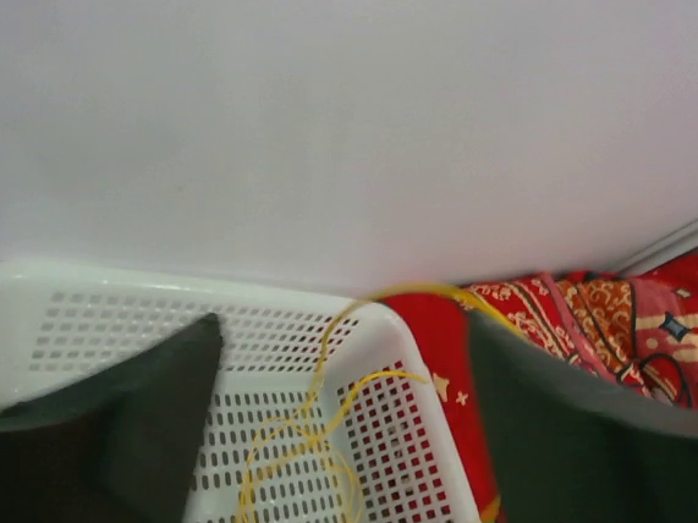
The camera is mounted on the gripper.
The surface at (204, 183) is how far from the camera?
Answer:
Estimated at 258 millimetres.
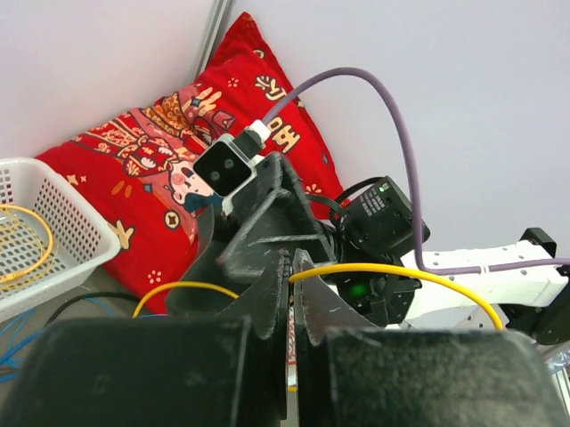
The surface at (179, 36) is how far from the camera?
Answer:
Estimated at 759 millimetres.
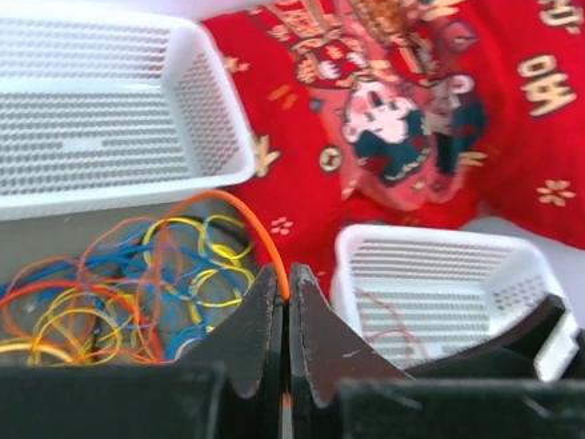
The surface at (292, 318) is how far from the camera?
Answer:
Estimated at 103 millimetres.
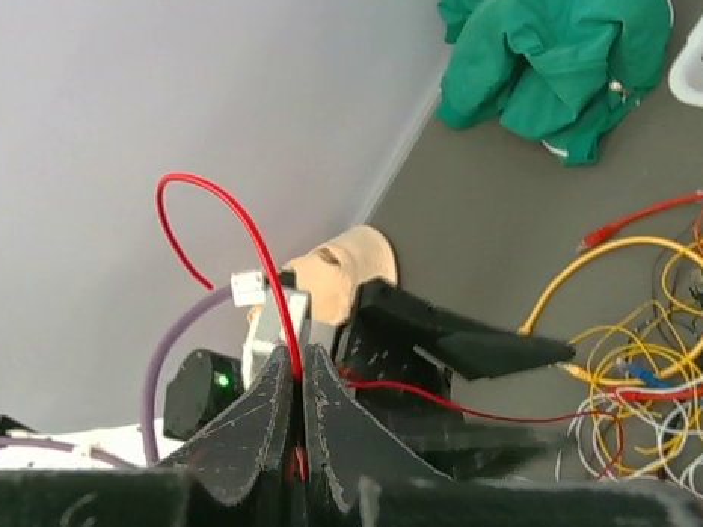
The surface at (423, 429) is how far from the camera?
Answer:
Estimated at 308 millimetres.
